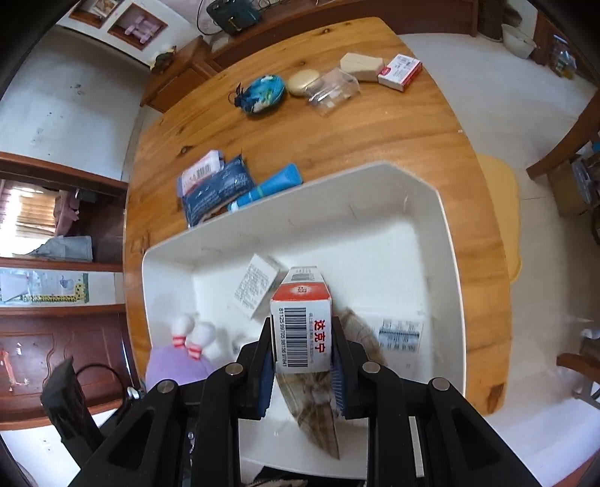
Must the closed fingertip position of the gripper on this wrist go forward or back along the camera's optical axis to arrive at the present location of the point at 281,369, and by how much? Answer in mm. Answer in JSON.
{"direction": "back", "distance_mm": 26}

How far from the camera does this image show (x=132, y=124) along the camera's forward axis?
67.43 inches

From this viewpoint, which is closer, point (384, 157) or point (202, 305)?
point (384, 157)

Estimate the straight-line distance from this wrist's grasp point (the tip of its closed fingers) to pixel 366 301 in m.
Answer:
0.103

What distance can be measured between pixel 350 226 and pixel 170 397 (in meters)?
0.201

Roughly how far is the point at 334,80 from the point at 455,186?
0.196 m

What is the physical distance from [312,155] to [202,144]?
0.211m

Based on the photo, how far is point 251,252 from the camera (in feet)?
0.862

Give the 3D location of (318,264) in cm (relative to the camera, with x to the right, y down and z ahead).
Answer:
(1.5, 0.0, 23.3)

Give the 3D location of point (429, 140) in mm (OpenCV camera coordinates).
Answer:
(133, -131, 192)

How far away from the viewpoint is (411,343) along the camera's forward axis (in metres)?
0.170

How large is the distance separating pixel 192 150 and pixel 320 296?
367mm

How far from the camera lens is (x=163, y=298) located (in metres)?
0.257

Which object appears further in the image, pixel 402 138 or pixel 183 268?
pixel 183 268

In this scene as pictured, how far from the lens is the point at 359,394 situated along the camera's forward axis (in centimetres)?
6.8

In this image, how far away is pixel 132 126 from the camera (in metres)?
1.719

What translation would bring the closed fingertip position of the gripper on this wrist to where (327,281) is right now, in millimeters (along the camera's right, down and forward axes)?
(22, -19, 99)

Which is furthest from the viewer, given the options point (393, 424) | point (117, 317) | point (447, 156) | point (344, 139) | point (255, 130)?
point (117, 317)

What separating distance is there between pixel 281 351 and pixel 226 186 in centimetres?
23.3

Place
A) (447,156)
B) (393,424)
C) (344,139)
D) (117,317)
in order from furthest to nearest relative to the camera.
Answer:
(117,317)
(344,139)
(447,156)
(393,424)

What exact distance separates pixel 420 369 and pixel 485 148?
1027 mm

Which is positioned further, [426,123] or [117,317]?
[117,317]

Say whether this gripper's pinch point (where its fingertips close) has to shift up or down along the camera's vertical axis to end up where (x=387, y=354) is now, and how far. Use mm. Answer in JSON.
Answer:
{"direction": "down", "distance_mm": 40}

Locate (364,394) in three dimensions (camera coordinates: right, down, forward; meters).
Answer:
(0.021, 0.044, 0.068)

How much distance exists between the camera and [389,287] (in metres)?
0.206

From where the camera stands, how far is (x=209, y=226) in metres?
0.208

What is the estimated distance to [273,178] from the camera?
0.254 metres
